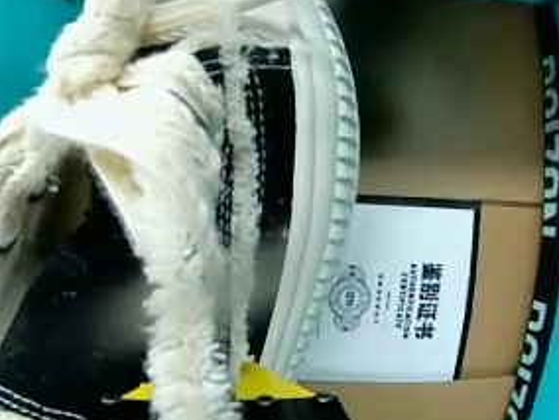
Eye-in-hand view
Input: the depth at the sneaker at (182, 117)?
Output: about 8.8 cm
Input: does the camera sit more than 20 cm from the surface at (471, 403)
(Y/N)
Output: Y
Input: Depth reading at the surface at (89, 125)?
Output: about 8.3 cm
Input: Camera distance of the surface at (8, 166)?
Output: about 8.3 cm
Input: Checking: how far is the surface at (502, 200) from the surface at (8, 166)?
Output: about 25.7 cm
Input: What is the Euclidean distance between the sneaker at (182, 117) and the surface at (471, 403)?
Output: about 26.0 cm
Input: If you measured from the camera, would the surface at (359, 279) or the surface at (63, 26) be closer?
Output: the surface at (63, 26)
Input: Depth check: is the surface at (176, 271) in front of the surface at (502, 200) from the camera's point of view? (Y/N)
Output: Y
